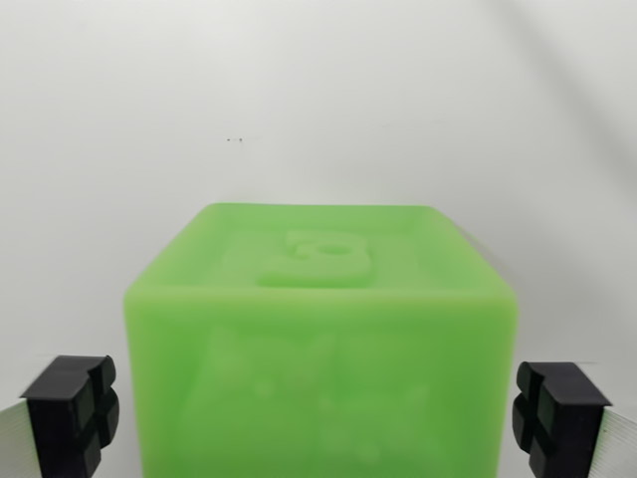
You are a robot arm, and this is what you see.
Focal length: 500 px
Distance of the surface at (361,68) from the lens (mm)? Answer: Somewhere near 111 millimeters.
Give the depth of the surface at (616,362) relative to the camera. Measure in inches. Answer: 5.2 inches from the camera.
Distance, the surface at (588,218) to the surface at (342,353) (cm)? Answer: That's roughly 8.0 centimeters.
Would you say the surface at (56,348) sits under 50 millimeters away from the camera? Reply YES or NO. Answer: NO
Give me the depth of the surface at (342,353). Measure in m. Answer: Maybe 0.074 meters.
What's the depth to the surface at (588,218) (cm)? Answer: Looks like 12.1 centimeters.
